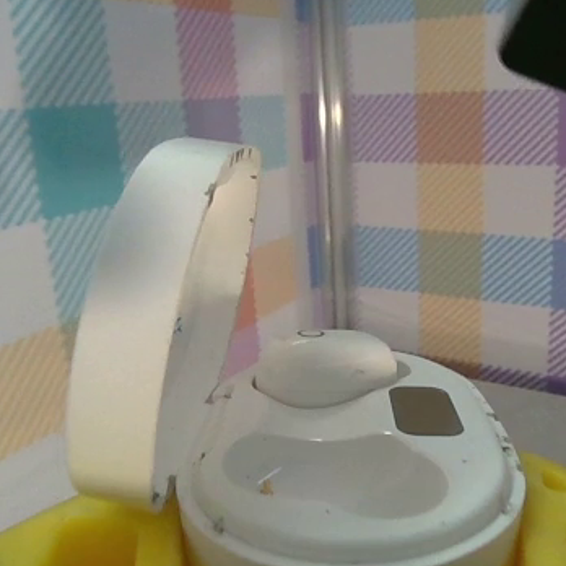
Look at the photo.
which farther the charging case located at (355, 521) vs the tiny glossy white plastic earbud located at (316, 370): the tiny glossy white plastic earbud
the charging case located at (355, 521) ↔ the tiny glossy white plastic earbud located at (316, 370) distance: 1.2 inches
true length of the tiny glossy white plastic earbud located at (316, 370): 0.8 inches
